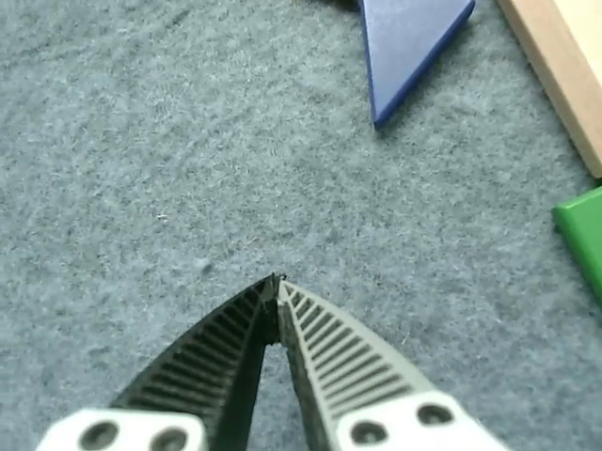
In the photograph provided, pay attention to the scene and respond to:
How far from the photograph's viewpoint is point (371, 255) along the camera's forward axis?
0.447 feet

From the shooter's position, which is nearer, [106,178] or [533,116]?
[533,116]

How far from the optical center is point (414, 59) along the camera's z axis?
0.428 feet

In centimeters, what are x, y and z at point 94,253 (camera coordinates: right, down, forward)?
(-7.9, 1.1, 16.3)

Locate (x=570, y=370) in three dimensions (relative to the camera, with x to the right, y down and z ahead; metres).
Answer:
(0.076, 0.041, 0.120)

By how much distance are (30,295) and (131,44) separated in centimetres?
10.6

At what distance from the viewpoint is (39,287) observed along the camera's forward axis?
0.552 feet

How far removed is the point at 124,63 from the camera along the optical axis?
0.166 metres

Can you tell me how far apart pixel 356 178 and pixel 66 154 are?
117 millimetres

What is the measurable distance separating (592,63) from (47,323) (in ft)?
0.680

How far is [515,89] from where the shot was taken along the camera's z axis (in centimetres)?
13.0

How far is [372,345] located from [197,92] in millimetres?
112

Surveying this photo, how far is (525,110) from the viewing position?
0.129m

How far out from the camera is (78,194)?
0.549 ft

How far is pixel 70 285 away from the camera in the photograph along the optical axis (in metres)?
0.165

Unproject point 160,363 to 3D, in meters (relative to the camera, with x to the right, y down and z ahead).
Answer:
(-0.030, 0.029, 0.091)

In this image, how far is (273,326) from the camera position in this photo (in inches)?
4.76

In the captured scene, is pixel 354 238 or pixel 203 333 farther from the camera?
pixel 354 238

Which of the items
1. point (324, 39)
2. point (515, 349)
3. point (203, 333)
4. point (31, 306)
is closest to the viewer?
point (203, 333)

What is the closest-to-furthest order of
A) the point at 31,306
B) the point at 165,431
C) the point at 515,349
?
the point at 165,431, the point at 515,349, the point at 31,306

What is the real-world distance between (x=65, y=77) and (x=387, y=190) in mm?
137

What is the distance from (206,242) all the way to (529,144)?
109 mm

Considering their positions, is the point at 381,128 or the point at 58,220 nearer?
the point at 381,128
